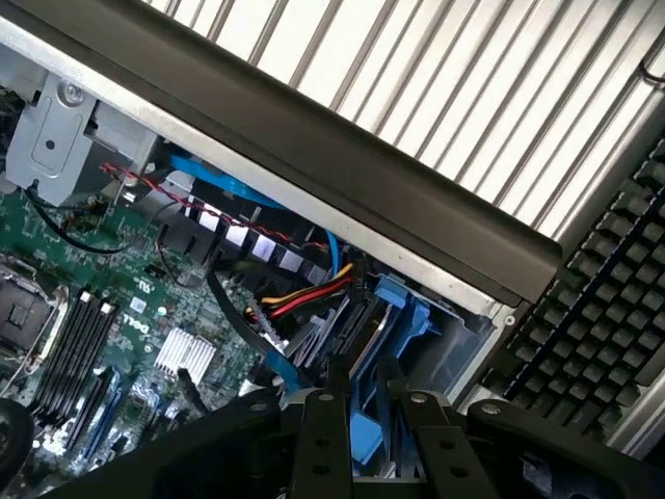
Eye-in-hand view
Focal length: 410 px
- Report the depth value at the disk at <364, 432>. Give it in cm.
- That's 23.3 centimeters.
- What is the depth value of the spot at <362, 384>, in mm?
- It's 264 millimeters away.
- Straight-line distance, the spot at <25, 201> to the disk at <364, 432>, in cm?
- It comes to 35.5 centimeters.
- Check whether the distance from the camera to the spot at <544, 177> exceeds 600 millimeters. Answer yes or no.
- no
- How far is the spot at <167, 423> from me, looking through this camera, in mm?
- I'd say 394 millimeters.
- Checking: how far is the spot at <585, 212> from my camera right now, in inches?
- About 13.6 inches.
